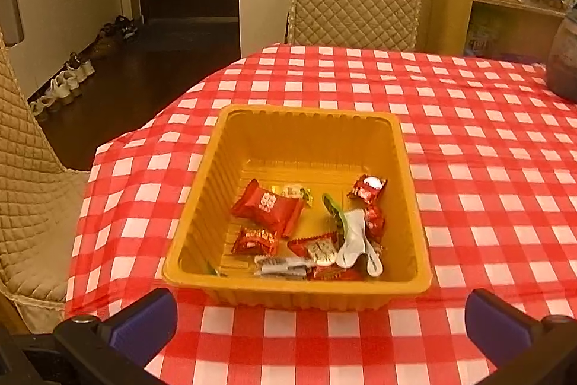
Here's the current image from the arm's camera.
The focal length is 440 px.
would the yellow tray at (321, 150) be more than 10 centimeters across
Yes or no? Yes
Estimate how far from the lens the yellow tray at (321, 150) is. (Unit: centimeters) The depth is 54.8 centimeters.
